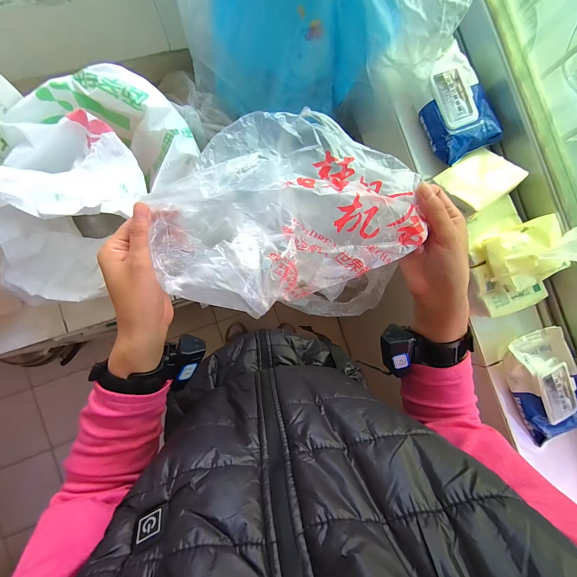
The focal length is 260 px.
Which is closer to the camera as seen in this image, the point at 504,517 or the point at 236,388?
the point at 504,517

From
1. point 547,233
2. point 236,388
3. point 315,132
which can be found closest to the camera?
point 315,132

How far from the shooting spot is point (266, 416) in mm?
243

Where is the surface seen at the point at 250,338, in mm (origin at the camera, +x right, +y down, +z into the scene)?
(-65, 86, 455)

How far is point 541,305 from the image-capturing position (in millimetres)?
457

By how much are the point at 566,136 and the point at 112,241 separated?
0.647 m

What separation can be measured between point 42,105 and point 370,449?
60.6 centimetres

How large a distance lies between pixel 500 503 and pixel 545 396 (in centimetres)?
37.9

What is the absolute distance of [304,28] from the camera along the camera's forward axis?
0.320 m

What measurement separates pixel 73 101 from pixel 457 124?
58.5 cm

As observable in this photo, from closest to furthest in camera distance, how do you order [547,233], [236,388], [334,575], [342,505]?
1. [334,575]
2. [342,505]
3. [236,388]
4. [547,233]

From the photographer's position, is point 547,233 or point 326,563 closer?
point 326,563

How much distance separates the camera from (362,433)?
0.682 feet

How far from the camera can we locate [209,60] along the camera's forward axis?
425mm

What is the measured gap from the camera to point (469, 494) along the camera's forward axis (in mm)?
160

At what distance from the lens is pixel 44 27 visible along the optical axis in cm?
46.4

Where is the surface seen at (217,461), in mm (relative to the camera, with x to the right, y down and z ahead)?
(-53, 130, 198)

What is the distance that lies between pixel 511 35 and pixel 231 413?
680 mm

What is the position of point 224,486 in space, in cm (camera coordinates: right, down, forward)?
(-4.4, 13.6, 18.1)

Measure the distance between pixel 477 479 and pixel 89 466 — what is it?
33.8 centimetres

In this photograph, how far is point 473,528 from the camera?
14.6 cm

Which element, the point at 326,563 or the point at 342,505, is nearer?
the point at 326,563

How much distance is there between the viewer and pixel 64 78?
1.269 feet
